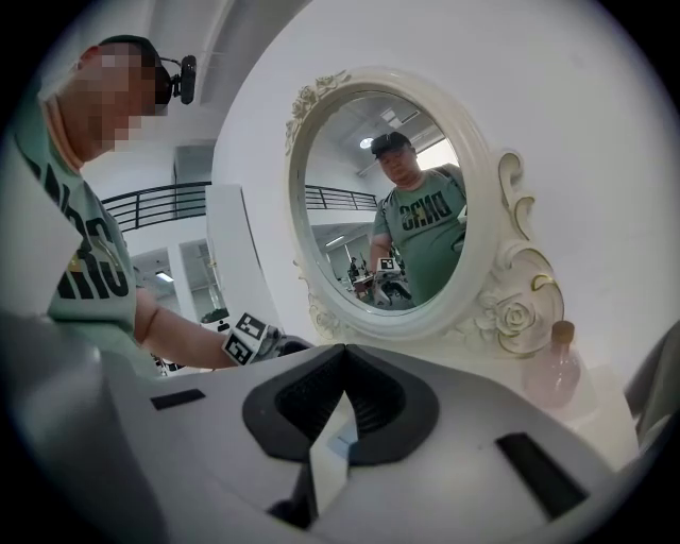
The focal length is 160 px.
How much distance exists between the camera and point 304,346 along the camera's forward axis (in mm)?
336

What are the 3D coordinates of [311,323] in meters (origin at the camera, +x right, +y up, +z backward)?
(-0.127, -0.234, -0.641)

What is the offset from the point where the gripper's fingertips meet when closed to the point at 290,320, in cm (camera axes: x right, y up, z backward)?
(-28.5, -24.6, -75.0)

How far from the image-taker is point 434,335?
0.280 metres

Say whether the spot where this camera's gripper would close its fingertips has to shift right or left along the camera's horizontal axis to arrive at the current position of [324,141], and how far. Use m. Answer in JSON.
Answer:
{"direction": "left", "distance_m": 0.045}

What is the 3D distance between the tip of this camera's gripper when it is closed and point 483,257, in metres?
0.237

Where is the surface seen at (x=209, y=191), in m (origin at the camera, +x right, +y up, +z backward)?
(-0.919, 0.524, -0.864)

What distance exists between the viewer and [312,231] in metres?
0.527

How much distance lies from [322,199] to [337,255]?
0.584ft

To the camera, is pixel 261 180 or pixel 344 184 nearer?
pixel 344 184

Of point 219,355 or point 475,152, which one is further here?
point 219,355

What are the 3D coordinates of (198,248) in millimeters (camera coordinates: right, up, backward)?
(-3152, 420, -2799)

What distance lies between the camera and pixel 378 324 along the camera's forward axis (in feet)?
1.183

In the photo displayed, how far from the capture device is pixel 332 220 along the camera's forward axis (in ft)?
1.500

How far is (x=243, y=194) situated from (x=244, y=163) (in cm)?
22.5

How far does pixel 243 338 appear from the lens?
238 millimetres

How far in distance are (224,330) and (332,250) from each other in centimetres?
221.1

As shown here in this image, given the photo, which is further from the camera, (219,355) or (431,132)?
(219,355)

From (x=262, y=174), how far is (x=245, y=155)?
400mm

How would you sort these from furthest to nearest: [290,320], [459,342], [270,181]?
[290,320] > [270,181] > [459,342]

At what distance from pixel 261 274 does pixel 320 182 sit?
0.806 metres

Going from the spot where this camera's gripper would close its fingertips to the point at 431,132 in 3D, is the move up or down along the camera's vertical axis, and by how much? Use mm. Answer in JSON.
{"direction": "up", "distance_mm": 285}

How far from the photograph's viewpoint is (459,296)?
224 millimetres

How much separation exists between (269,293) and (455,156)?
3.750 ft

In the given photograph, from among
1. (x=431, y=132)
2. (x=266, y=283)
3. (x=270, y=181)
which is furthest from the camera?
(x=266, y=283)

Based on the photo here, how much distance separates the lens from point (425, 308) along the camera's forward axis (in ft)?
0.935

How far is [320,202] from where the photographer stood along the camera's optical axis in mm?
472
